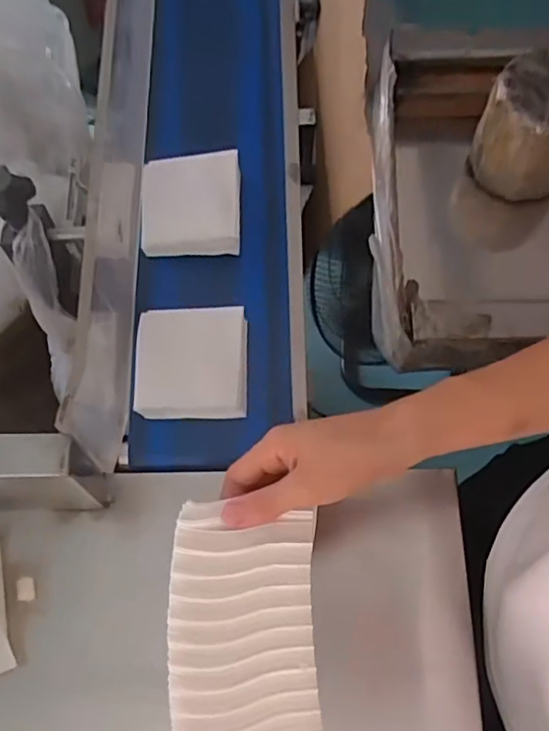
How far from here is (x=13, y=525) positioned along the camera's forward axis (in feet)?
1.548

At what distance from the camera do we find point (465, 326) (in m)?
0.459

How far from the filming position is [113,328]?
520 mm

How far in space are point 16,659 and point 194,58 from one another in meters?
0.687

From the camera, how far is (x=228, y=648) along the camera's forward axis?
1.138ft

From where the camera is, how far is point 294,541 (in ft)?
1.251

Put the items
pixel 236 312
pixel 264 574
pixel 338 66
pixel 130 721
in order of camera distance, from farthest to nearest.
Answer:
pixel 338 66, pixel 236 312, pixel 130 721, pixel 264 574

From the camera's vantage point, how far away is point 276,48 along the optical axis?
0.748 meters

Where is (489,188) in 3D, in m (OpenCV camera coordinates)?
(0.186, -0.142, 0.568)

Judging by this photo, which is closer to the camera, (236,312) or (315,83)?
(236,312)

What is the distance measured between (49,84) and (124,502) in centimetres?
66.9

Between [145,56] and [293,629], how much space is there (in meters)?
0.675

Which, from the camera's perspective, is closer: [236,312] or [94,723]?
[94,723]

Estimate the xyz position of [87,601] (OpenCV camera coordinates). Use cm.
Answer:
(-15.5, 19.7, 44.6)

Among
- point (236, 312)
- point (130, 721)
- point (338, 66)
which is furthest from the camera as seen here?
point (338, 66)

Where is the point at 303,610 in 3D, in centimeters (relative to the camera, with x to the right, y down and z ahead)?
(1.8, 16.2, 35.7)

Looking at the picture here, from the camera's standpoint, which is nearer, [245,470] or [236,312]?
[245,470]

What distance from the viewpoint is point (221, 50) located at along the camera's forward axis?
0.769 m

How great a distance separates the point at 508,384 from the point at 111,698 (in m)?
0.372

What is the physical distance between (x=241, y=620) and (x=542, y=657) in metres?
0.186

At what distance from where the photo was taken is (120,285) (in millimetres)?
588

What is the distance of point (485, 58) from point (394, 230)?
0.196 m

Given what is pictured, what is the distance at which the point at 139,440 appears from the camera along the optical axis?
51.3cm
